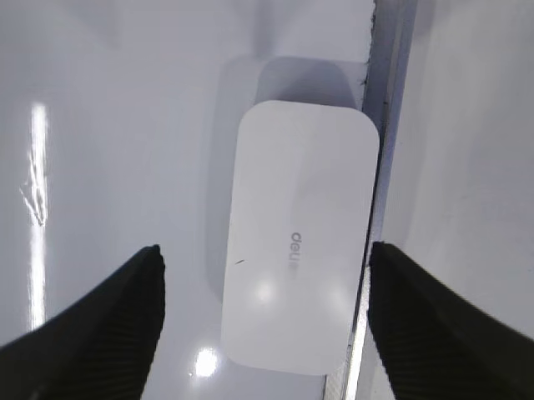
[request] What's the left/right, up/down, in/out move that gets the jaws onto the white glossy eraser at pixel (304, 168)?
[reply] 0.020 meters right; 0.002 meters up; 0.074 meters forward.
